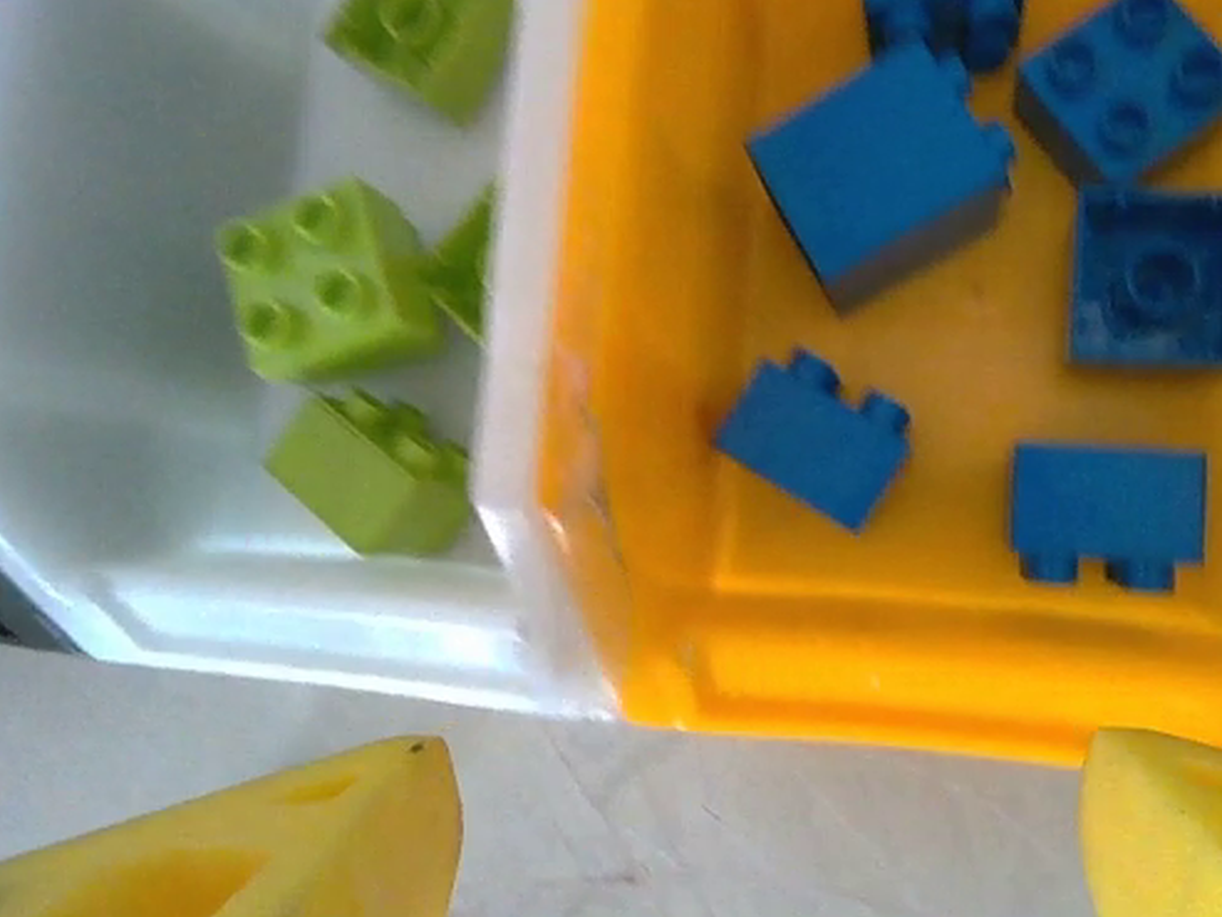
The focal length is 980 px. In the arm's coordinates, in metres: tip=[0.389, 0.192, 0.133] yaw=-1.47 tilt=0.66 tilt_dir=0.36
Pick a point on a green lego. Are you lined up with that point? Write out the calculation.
Green lego: at (422, 18)
Going straight down, the gripper lands at: (850, 701)
Gap right in the image ≈ -0.095 m
Gap up in the image ≈ 0.147 m
Image right, in the arm's axes = (cos(yaw), sin(yaw)) = (cos(-1.47), sin(-1.47)) = (0.101, -0.995)
Image up, in the arm's axes = (-sin(yaw), cos(yaw)) = (0.995, 0.101)
Move = gap right × image right + gap up × image up = -0.095 × (0.101, -0.995) + 0.147 × (0.995, 0.101) = (0.137, 0.109) m
Goal = tip + move = (0.389, 0.192) + (0.137, 0.109) = (0.526, 0.301) m
Distance to move = √(0.137² + 0.109²) = 0.175 m
Lined up (within 0.02 m)? 0.175 ≥ 0.02, so no
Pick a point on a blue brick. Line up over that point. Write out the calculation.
Blue brick: at (886, 177)
Going straight down, the gripper lands at: (850, 701)
Gap right in the image ≈ 0.009 m
Gap up in the image ≈ 0.093 m
Image right, in the arm's axes = (cos(yaw), sin(yaw)) = (cos(-1.47), sin(-1.47)) = (0.101, -0.995)
Image up, in the arm's axes = (-sin(yaw), cos(yaw)) = (0.995, 0.101)
Move = gap right × image right + gap up × image up = 0.009 × (0.101, -0.995) + 0.093 × (0.995, 0.101) = (0.093, 0.000) m
Goal = tip + move = (0.389, 0.192) + (0.093, 0.000) = (0.482, 0.192) m
Distance to move = √(0.093² + 0.000²) = 0.093 m
Lined up to begin with (within 0.02 m)? 0.093 ≥ 0.02, so no
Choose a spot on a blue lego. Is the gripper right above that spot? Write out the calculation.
Blue lego: at (1138, 80)
Going straight down, the gripper lands at: (850, 701)
Gap right in the image ≈ 0.057 m
Gap up in the image ≈ 0.113 m
Image right, in the arm's axes = (cos(yaw), sin(yaw)) = (cos(-1.47), sin(-1.47)) = (0.101, -0.995)
Image up, in the arm's axes = (-sin(yaw), cos(yaw)) = (0.995, 0.101)
Move = gap right × image right + gap up × image up = 0.057 × (0.101, -0.995) + 0.113 × (0.995, 0.101) = (0.118, -0.045) m
Goal = tip + move = (0.389, 0.192) + (0.118, -0.045) = (0.507, 0.147) m
Distance to move = √(0.118² + (-0.045)²) = 0.126 m
Lined up (within 0.02 m)? 0.126 ≥ 0.02, so no
